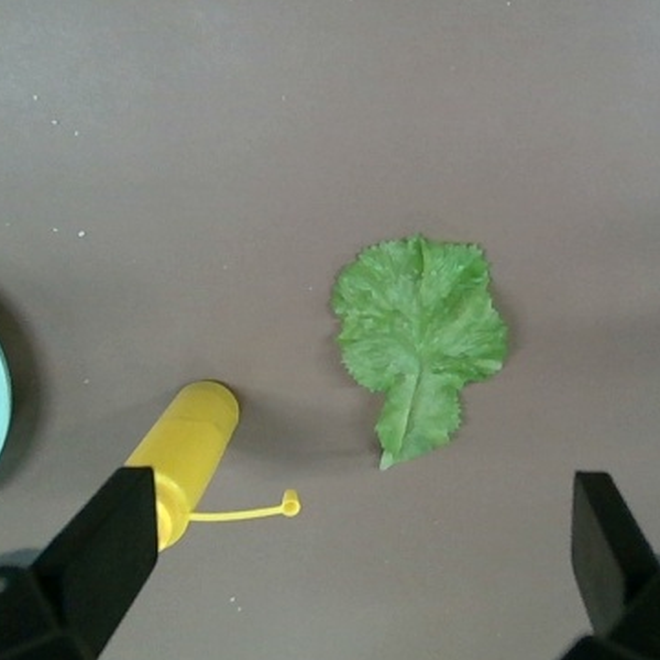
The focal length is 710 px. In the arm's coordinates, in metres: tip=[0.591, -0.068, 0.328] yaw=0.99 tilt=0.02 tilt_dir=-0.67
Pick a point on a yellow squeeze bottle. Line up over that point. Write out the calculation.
Yellow squeeze bottle: pixel (184, 446)
Where the gripper would land: (399, 251)
Gap right in the picture ≈ -0.127 m
Gap up in the picture ≈ -0.100 m
Picture right, in the arm's axes = (cos(yaw), sin(yaw)) = (cos(0.99), sin(0.99)) = (0.549, 0.836)
Picture up, in the arm's axes = (-sin(yaw), cos(yaw)) = (-0.836, 0.549)
Move = gap right · picture right + gap up · picture up = -0.127 · (0.549, 0.836) + (-0.100) · (-0.836, 0.549) = (0.014, -0.161) m
Goal = tip + move = (0.591, -0.068) + (0.014, -0.161) = (0.605, -0.229) m
Distance to move = √(0.014² + (-0.161)²) = 0.162 m
Lined up before the move (within 0.02 m)? 0.162 ≥ 0.02, so no
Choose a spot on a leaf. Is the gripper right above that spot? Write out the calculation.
Leaf: pixel (424, 334)
Where the gripper would land: (399, 251)
Gap right in the picture ≈ 0.016 m
Gap up in the picture ≈ -0.058 m
Picture right, in the arm's axes = (cos(yaw), sin(yaw)) = (cos(0.99), sin(0.99)) = (0.549, 0.836)
Picture up, in the arm's axes = (-sin(yaw), cos(yaw)) = (-0.836, 0.549)
Move = gap right · picture right + gap up · picture up = 0.016 · (0.549, 0.836) + (-0.058) · (-0.836, 0.549) = (0.057, -0.018) m
Goal = tip + move = (0.591, -0.068) + (0.057, -0.018) = (0.648, -0.086) m
Distance to move = √(0.057² + (-0.018)²) = 0.060 m
Lined up (within 0.02 m)? 0.060 ≥ 0.02, so no
